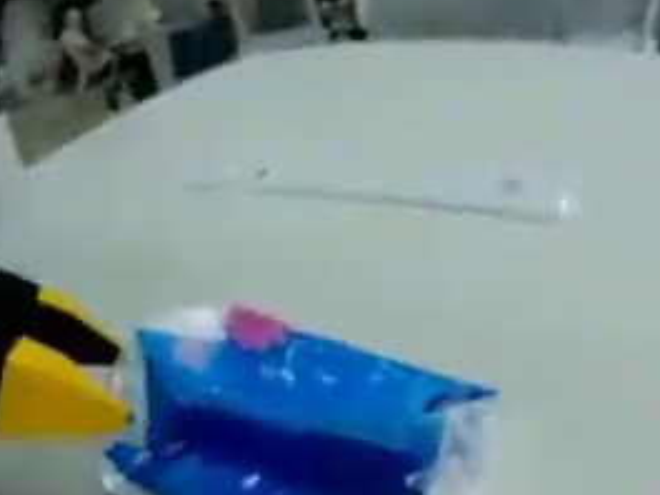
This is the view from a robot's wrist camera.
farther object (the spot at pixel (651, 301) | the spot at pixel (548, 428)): the spot at pixel (651, 301)
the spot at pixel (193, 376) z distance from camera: 189 mm
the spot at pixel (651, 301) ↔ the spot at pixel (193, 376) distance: 204 mm
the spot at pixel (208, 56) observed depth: 3389 mm
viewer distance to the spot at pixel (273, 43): 2732 mm
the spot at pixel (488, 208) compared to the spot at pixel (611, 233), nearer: the spot at pixel (611, 233)
